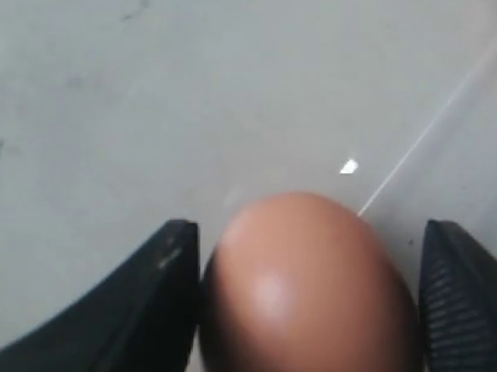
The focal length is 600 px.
From the fingertips, the distance to the brown egg at (310, 339) comes to 22 millimetres.
